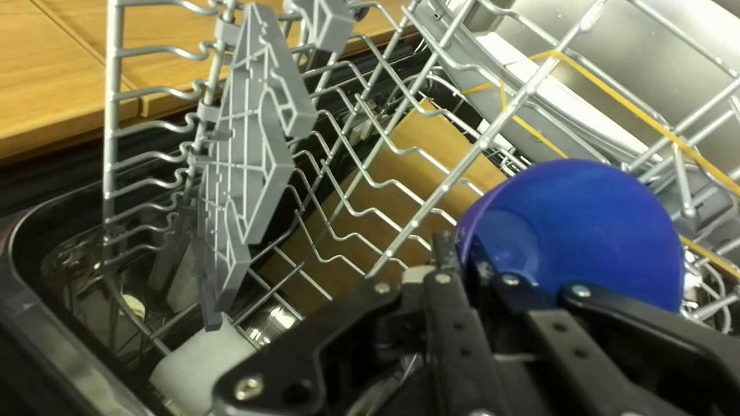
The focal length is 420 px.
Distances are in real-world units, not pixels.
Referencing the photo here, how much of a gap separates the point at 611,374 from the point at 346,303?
0.205 feet

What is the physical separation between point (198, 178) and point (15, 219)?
9.6 cm

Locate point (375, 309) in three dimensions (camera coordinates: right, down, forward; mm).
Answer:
(1, 27, 111)

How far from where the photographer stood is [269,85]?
16.9 cm

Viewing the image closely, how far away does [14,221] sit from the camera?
22.7 cm

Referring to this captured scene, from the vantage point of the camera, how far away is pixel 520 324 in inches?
4.09

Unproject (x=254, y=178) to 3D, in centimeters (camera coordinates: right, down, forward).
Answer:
(-5.3, -1.4, 19.3)

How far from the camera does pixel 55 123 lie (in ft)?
0.801

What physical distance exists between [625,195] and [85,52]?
338 mm

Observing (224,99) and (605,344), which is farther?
(224,99)

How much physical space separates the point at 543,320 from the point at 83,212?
270 millimetres

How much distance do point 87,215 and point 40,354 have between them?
100mm

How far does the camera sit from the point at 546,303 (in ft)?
0.367

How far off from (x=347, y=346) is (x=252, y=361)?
0.88 inches

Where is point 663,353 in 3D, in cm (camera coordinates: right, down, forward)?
(6.9, 3.4, 10.0)

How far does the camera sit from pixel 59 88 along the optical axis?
0.261m

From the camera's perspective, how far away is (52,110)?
24.9 cm

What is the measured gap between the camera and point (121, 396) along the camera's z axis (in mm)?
192

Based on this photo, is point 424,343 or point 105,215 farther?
point 105,215

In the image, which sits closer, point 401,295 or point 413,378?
point 413,378

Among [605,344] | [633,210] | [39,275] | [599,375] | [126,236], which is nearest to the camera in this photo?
[599,375]

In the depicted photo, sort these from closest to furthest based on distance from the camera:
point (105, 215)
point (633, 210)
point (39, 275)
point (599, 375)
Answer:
1. point (599, 375)
2. point (633, 210)
3. point (39, 275)
4. point (105, 215)

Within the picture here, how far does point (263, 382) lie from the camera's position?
8.7 centimetres
